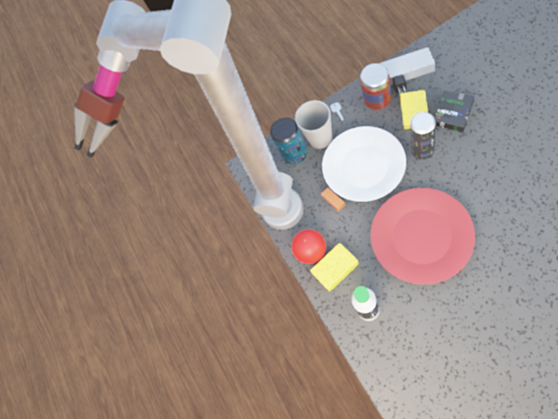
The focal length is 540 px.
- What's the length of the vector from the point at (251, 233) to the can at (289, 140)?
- 92 centimetres
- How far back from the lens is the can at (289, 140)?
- 123 centimetres
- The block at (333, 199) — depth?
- 126 centimetres
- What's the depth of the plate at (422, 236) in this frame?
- 119 centimetres
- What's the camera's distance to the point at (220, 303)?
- 203 centimetres
